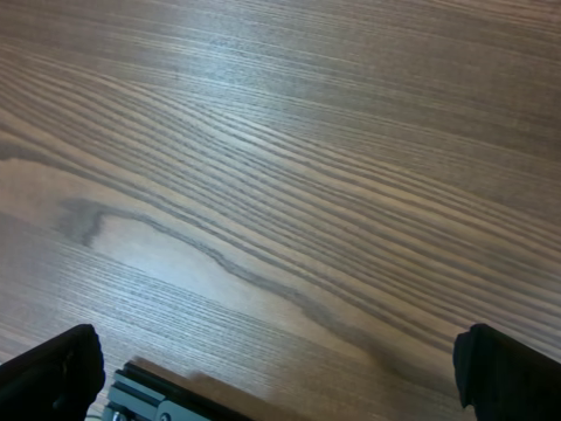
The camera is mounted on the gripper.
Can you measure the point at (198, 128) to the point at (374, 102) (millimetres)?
141 mm.

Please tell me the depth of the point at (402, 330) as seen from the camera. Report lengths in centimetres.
28.5 cm.

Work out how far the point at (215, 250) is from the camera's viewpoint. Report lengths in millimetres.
313 mm.

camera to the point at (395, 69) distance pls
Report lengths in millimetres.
279 mm.

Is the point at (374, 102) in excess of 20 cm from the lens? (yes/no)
Yes.

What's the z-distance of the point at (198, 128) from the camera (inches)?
12.3 in.

